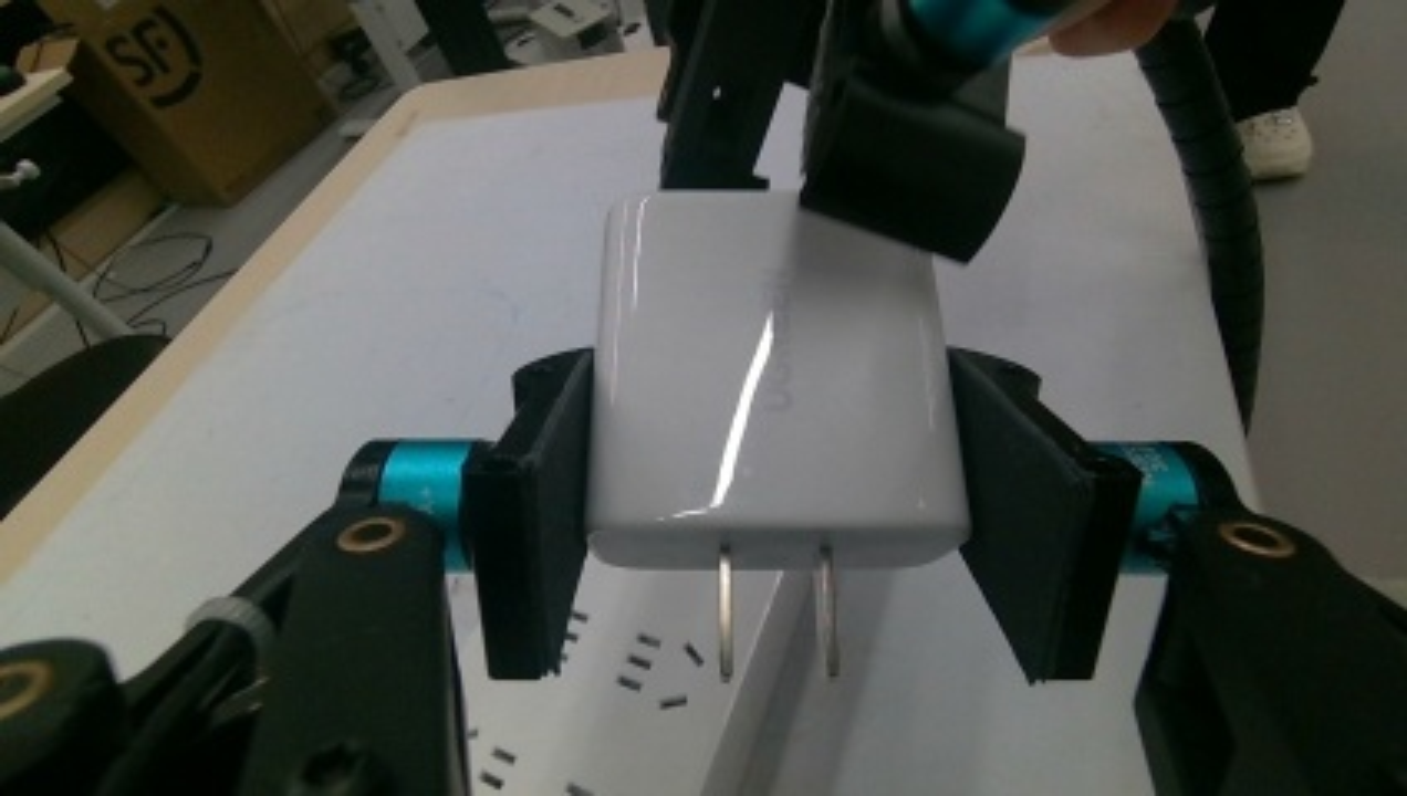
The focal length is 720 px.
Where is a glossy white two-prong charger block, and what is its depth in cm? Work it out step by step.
Position in the image: (774, 422)
Opposite edges: (595, 379), (947, 379)
Span in the image = 947 - 595 = 352 px
Real span: about 4.1 cm
Depth = focal length * real span / span in the image = 720 * 4.1 / 352 = 8.4 cm
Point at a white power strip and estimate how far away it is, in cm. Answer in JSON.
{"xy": [622, 728], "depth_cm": 19.2}
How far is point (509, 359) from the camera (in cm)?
34.8
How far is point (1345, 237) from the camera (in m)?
1.072
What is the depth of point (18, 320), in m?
1.885
